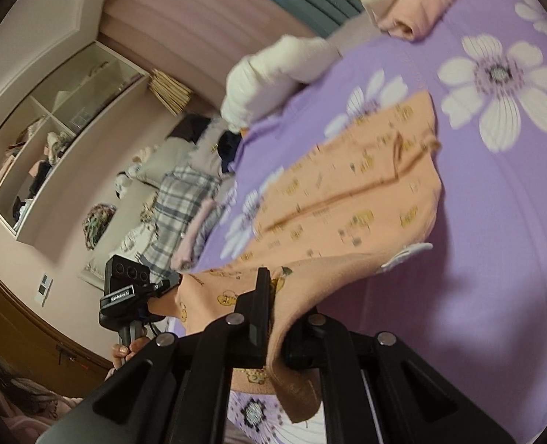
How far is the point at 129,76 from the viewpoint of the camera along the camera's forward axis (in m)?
1.395

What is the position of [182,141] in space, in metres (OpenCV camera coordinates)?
(-0.654, -0.573, 1.456)

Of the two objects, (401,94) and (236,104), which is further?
(236,104)

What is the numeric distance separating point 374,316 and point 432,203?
11.0 cm

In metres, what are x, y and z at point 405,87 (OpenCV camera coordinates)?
(0.235, -0.240, 0.300)

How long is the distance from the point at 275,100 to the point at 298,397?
741 mm

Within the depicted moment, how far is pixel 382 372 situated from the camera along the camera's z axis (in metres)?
0.052

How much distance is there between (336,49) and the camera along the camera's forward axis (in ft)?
1.654

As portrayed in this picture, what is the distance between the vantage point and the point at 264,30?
1038 millimetres

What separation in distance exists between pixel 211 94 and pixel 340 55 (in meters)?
1.375

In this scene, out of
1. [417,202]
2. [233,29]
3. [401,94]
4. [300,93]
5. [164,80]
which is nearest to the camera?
[417,202]

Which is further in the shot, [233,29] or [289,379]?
[233,29]

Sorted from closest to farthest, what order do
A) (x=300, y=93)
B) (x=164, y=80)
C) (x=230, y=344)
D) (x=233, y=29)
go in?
(x=230, y=344) < (x=300, y=93) < (x=233, y=29) < (x=164, y=80)

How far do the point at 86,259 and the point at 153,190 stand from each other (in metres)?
0.699

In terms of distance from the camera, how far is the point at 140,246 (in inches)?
38.54

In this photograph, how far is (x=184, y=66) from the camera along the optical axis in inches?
53.96

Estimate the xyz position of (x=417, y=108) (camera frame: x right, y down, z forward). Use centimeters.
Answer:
(19.3, -15.1, 23.1)

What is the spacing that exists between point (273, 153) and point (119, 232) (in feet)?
3.482

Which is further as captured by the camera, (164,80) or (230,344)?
(164,80)

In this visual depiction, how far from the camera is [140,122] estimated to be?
1.554 metres

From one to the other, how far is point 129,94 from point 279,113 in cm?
150.4

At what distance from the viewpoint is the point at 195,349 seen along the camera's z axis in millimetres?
68

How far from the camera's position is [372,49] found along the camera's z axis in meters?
0.392
